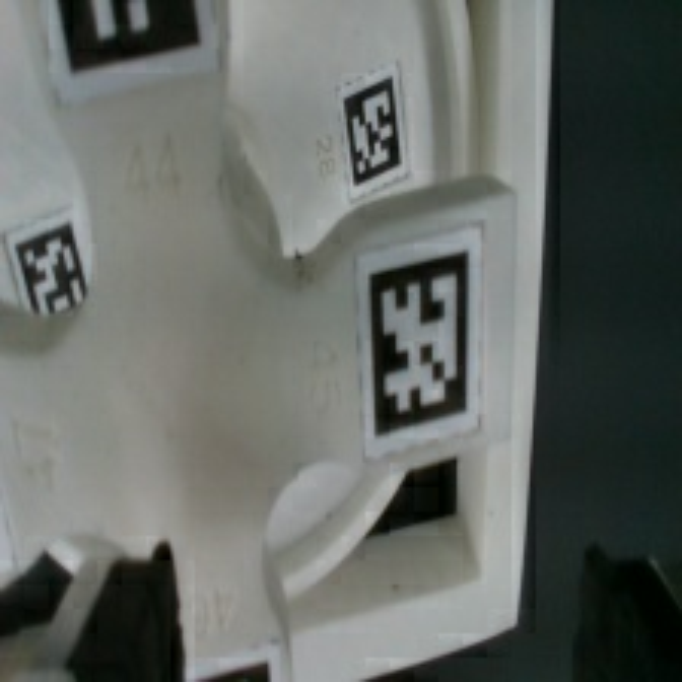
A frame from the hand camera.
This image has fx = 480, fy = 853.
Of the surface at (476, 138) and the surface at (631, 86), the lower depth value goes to the surface at (476, 138).
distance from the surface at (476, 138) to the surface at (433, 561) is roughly 10.8 centimeters
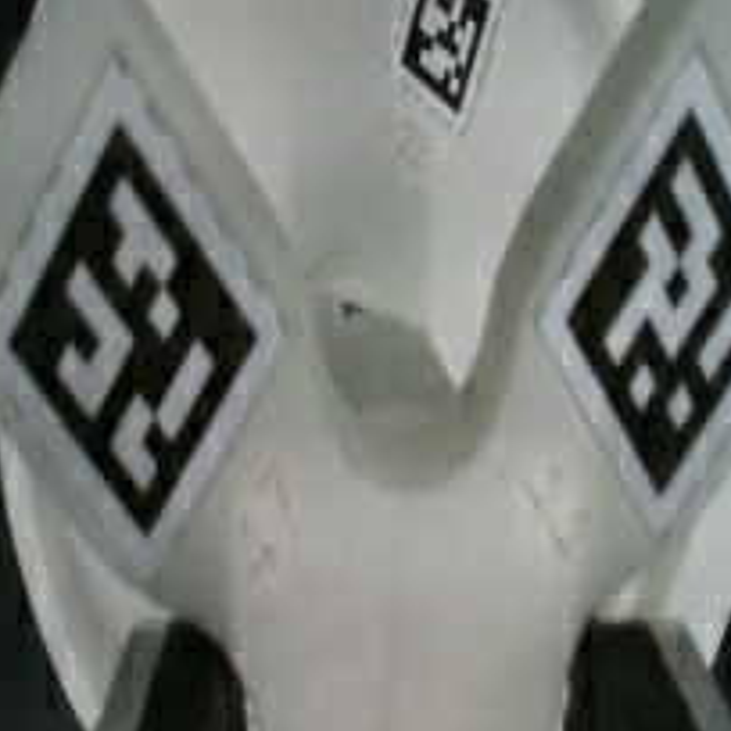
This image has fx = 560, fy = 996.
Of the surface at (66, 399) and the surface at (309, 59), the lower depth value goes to the surface at (66, 399).
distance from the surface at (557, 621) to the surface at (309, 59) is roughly 12.3 centimeters
